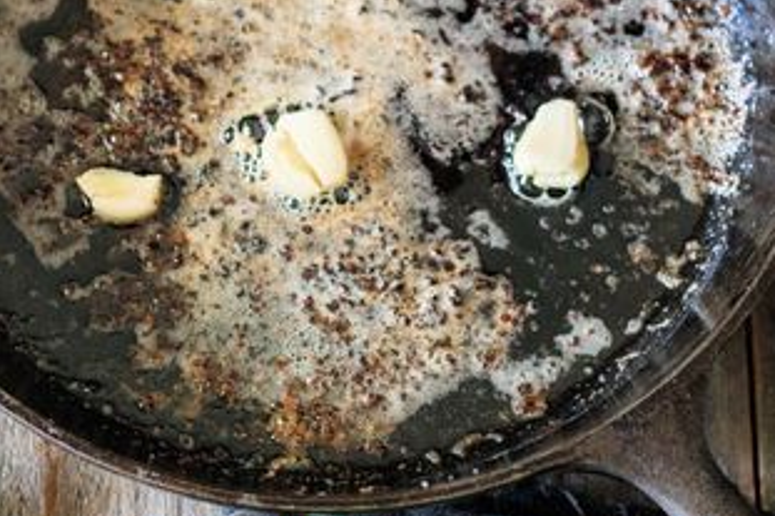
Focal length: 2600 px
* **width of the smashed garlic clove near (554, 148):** 2.2cm
